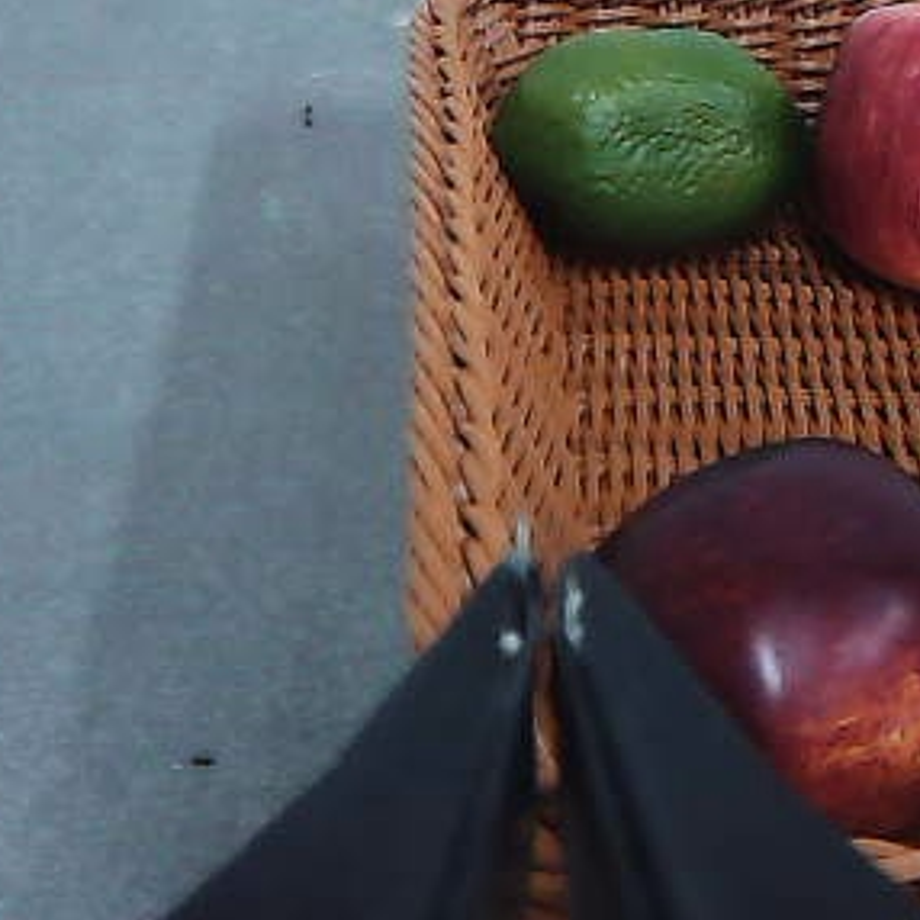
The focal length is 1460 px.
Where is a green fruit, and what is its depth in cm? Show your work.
Pixel: (641, 139)
Endpoints: (648, 30), (648, 252)
Span in pixels = 252 − 30 = 222 px
True span ≈ 5.6 cm
Depth = focal length × true span ÷ span in pixels = 1460 × 5.6 ÷ 222 = 36.8 cm
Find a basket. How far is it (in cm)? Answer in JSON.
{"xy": [570, 381], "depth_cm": 33.6}
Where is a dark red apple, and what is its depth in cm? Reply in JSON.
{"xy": [815, 583], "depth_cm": 20.5}
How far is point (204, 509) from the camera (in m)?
0.312
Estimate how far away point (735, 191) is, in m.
0.364
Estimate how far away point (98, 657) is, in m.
0.276
